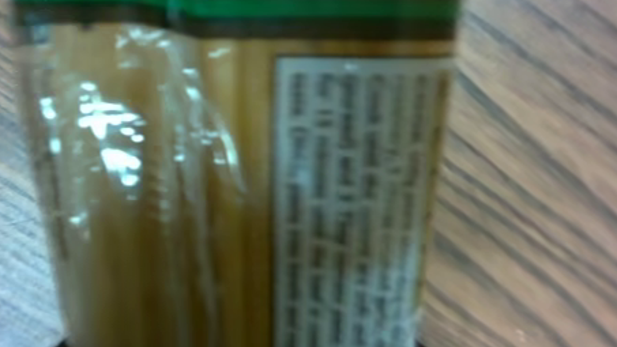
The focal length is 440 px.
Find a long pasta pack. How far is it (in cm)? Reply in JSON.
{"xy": [234, 19], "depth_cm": 8.8}
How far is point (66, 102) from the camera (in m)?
0.091
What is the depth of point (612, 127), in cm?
9.9
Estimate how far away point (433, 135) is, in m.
0.098
